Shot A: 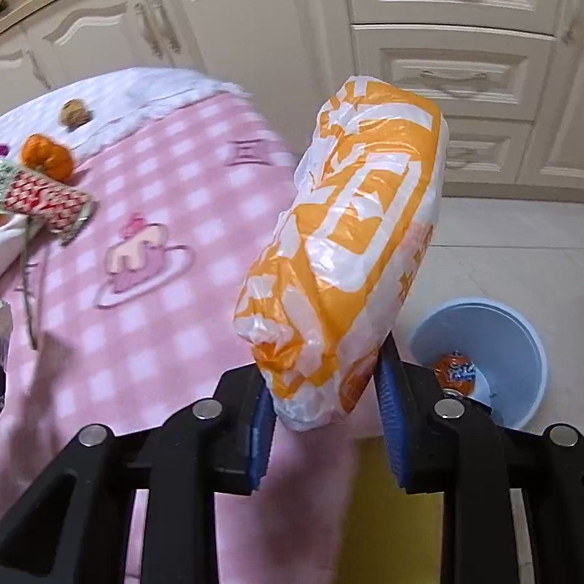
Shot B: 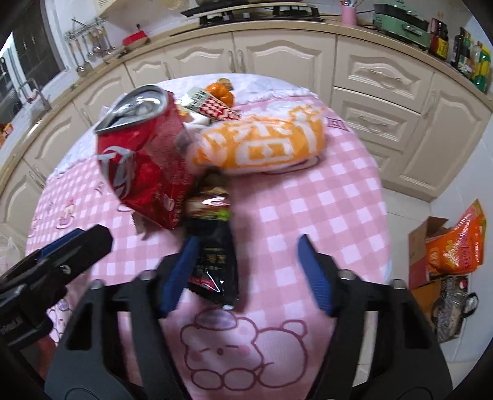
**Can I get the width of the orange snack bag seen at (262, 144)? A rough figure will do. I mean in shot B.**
0.05 meters wide.

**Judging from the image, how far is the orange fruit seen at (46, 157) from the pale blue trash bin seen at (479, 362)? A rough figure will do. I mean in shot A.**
I get 0.82 meters.

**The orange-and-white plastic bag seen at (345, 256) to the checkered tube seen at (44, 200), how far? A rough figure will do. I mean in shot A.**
Close to 0.19 meters.

